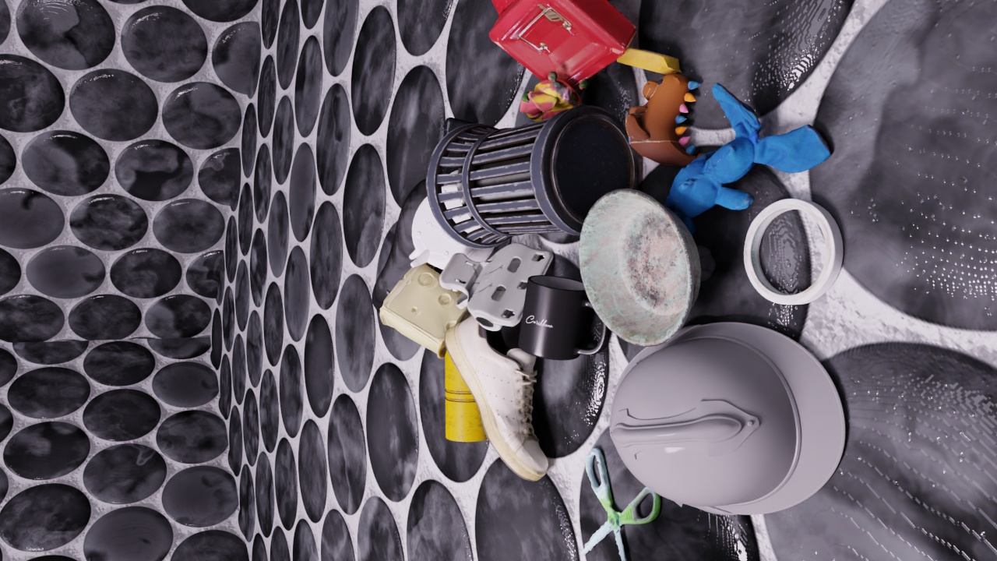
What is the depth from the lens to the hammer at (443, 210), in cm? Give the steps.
Edge pixels: (466, 123), (461, 299)
Physical size across the line of sight ≈ 28.4 cm
Apparent size = √((466 - 461)² + (299 - 123)²) = 176 px
Focal length ≈ 710 px
Depth = focal length · physical size / apparent size = 710 · 28.4 / 176 = 114.6 cm
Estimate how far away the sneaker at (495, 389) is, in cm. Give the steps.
Edge pixels: (467, 317), (544, 476)
Physical size across the line of sight ≈ 23.9 cm
Apparent size = √((544 - 467)² + (476 - 317)²) = 177 px
Depth = focal length · physical size / apparent size = 710 · 23.9 / 177 = 95.9 cm
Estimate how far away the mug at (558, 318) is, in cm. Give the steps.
Edge pixels: (518, 332), (609, 332)
Physical size across the line of sight ≈ 11.1 cm
Apparent size = 609 - 518 = 91 px
Depth = focal length · physical size / apparent size = 710 · 11.1 / 91 = 86.6 cm
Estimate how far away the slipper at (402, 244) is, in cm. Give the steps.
Edge pixels: (413, 187), (380, 304)
Physical size across the line of sight ≈ 21.1 cm
Apparent size = √((413 - 380)² + (304 - 187)²) = 122 px
Depth = focal length · physical size / apparent size = 710 · 21.1 / 122 = 122.8 cm
